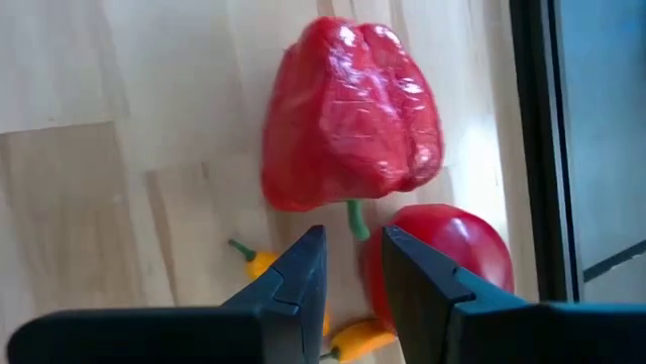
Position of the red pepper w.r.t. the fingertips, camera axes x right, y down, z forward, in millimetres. (-2, -40, -4)
